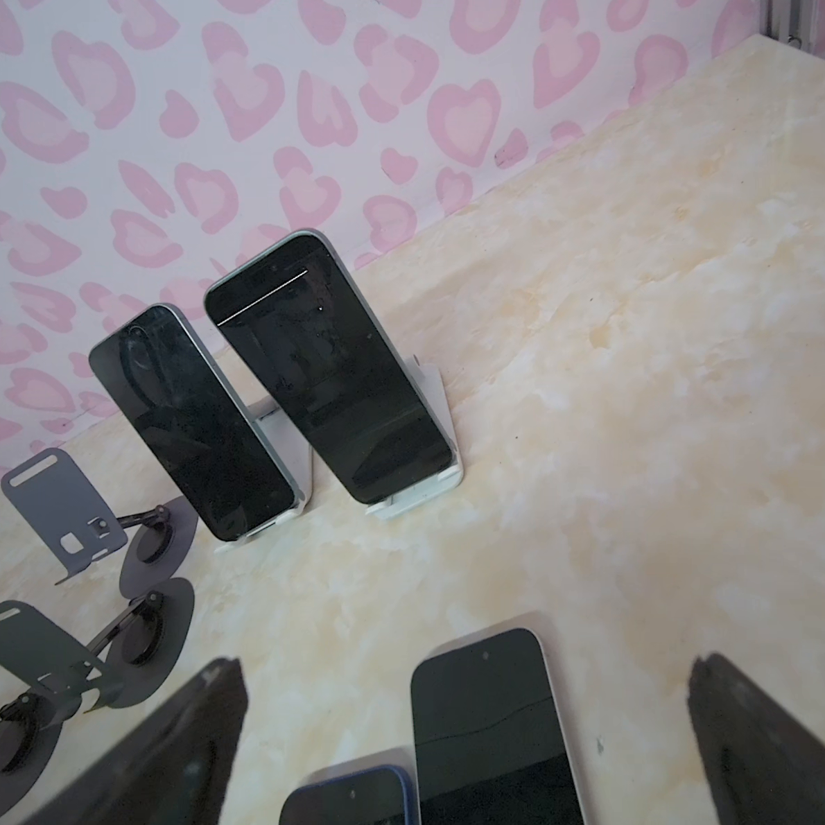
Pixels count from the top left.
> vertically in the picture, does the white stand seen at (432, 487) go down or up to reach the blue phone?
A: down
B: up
A
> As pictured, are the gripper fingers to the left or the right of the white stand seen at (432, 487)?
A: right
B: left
A
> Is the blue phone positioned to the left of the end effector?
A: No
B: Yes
B
